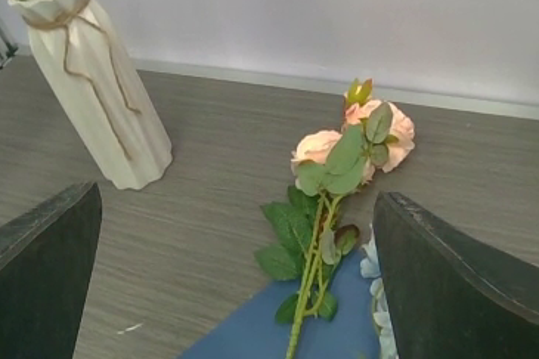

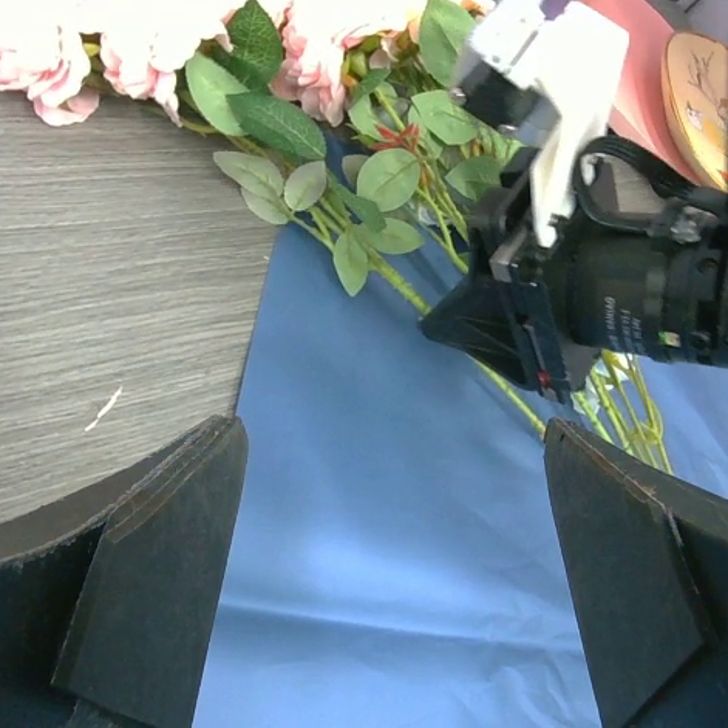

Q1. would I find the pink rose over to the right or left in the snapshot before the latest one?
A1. right

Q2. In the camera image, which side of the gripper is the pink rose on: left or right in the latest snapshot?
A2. left

